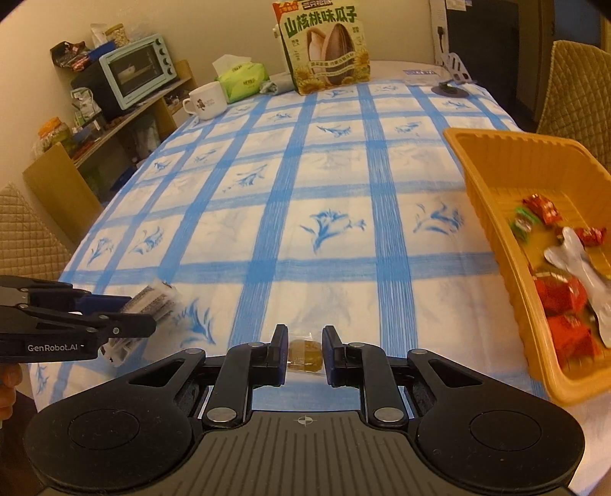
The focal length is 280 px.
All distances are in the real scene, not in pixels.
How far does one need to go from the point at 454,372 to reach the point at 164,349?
0.240 metres

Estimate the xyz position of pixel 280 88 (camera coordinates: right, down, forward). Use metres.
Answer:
(-0.059, -0.436, 0.615)

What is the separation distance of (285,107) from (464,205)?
0.458 m

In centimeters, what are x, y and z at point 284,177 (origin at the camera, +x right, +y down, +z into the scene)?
(-2.6, -11.3, 36.5)

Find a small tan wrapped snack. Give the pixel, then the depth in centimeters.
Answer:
(304,352), 13.0 centimeters

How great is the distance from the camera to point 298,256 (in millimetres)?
269

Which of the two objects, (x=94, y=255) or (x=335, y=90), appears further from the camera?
(x=335, y=90)

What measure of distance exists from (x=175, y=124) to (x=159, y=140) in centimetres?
11.5

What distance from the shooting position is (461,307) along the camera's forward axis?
20.0cm

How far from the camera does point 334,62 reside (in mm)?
542

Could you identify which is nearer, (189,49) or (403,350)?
(403,350)

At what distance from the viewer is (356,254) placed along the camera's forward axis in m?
0.256

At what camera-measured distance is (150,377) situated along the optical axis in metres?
0.071

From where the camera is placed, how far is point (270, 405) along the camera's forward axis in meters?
0.186

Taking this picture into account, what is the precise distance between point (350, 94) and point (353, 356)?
0.611 m

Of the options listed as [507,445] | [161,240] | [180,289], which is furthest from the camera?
[161,240]

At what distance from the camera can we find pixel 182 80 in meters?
1.165

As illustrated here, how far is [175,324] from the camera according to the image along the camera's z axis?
247 mm

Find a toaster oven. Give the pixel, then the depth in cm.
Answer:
(136, 70), 94.7 cm
